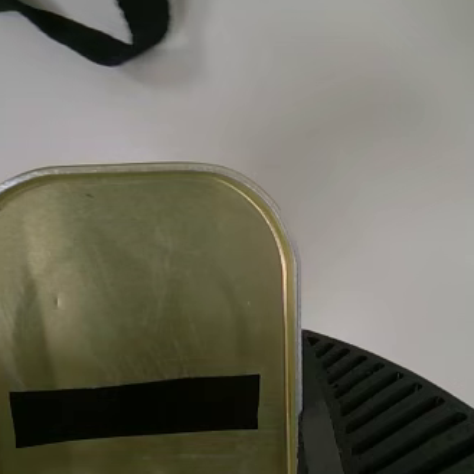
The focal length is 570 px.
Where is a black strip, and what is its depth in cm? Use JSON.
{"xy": [136, 409], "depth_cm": 9.2}
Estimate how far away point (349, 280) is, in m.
0.24
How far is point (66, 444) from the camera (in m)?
0.09
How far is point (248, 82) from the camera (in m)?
0.24
